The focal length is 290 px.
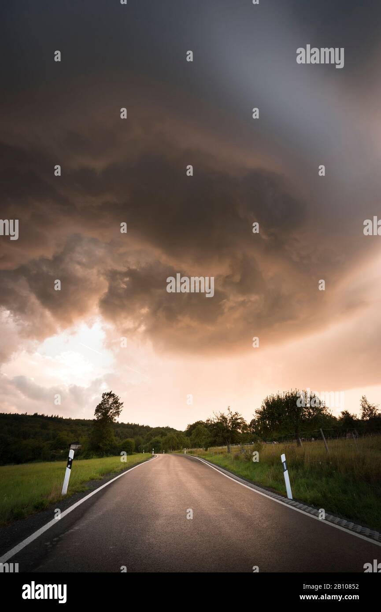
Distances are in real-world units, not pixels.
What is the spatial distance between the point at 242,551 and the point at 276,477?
7.51m

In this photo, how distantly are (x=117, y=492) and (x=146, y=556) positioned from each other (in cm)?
567

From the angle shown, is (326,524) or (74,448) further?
(74,448)

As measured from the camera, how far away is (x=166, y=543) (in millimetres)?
4070

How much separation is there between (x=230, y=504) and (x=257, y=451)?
1111 cm

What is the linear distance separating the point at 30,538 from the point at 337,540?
4487mm

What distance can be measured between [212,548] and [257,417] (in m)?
32.8

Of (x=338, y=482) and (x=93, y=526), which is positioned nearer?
(x=93, y=526)

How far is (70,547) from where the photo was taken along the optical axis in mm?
3871

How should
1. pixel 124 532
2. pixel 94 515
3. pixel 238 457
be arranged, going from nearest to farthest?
pixel 124 532
pixel 94 515
pixel 238 457

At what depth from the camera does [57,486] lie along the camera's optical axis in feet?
26.8

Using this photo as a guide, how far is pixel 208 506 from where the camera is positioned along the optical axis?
6.62m

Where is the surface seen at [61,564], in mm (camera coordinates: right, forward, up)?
(-1458, 3309, -2929)

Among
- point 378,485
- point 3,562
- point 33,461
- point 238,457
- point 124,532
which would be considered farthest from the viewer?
point 33,461

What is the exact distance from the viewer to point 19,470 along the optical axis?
897 inches

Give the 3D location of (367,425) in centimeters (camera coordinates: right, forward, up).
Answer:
(3039, 5009, -2045)

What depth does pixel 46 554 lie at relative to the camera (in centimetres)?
362

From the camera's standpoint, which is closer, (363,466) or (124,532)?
(124,532)

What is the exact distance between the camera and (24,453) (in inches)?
2623

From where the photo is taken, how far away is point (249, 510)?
6.12 metres

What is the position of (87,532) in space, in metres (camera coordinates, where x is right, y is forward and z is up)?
(-1.59, 4.53, -3.52)

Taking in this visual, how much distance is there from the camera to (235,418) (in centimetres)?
3350

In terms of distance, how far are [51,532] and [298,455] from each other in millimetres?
10200
